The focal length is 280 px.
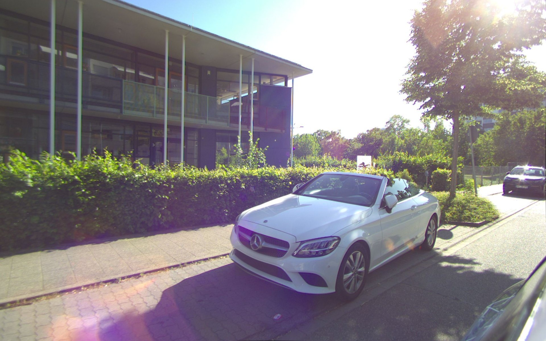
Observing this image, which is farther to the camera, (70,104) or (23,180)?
(70,104)

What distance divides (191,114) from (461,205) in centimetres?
1130

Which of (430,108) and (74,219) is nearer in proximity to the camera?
(74,219)

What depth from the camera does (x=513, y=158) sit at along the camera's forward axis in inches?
1430

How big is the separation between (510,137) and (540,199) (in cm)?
2903

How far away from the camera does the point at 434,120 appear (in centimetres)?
923

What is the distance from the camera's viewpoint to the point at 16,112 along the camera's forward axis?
39.6 feet

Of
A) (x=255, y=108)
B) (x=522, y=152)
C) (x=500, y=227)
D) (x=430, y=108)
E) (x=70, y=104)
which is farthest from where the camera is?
(x=522, y=152)

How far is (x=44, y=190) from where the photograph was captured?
4.58 m

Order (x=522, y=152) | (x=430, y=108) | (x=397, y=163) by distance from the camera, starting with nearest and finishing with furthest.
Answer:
(x=430, y=108) → (x=397, y=163) → (x=522, y=152)

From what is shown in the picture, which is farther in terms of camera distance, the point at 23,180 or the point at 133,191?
the point at 133,191

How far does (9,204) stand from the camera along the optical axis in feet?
14.2

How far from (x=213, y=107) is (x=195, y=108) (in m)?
2.93

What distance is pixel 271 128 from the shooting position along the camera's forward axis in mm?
16797

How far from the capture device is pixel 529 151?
35.5m

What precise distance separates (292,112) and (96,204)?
43.5 ft

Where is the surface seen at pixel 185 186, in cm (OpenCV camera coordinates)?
(-180, 39, 608)

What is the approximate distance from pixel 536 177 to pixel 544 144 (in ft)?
96.4

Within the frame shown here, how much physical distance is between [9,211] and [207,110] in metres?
10.3

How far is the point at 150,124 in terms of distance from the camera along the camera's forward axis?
14439mm

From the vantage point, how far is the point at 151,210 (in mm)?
5593

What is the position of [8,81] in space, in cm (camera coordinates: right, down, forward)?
(-987, -313, 1066)

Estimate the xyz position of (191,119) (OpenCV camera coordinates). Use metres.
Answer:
(-3.73, -2.19, 13.56)
